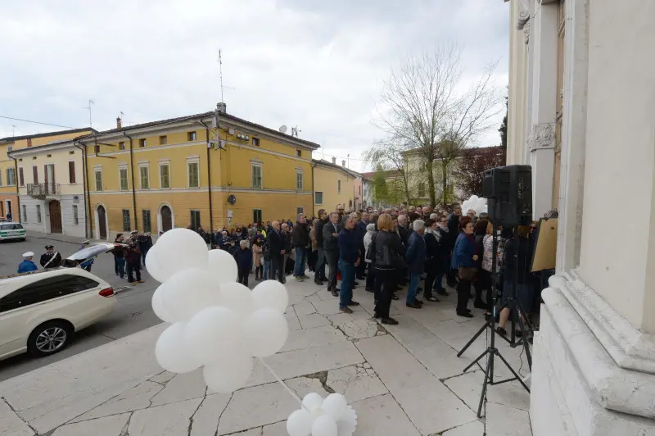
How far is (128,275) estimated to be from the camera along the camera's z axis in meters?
9.87

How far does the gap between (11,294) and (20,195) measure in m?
35.8

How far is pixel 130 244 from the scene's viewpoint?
31.4 feet

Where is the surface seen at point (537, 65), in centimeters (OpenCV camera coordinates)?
(389, -283, 568)

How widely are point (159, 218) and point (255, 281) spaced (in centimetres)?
1598

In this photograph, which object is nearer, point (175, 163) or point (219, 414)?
point (219, 414)

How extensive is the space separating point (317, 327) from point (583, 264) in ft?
12.2

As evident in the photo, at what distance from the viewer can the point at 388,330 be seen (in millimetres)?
4559

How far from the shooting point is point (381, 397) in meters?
3.06

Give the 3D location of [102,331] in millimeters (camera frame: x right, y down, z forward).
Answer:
(-4406, 2223, 6012)

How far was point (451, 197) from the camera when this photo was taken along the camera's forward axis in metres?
16.9

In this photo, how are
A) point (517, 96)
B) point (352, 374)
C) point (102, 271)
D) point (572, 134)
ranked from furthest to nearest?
point (102, 271)
point (517, 96)
point (352, 374)
point (572, 134)

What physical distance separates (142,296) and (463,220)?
8.21 m

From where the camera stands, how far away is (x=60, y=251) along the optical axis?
18.9 metres

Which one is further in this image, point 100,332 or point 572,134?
point 100,332

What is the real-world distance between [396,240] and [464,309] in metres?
1.73

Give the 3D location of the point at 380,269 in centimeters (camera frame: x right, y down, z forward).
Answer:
(81, 78, 469)

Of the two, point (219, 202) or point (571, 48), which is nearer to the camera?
point (571, 48)

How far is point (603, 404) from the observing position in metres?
1.13

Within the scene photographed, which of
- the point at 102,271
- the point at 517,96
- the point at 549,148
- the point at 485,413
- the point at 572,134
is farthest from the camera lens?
the point at 102,271

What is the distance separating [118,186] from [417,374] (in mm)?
26921

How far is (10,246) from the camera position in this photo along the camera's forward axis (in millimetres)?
20047

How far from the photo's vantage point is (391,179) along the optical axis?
65.2 ft
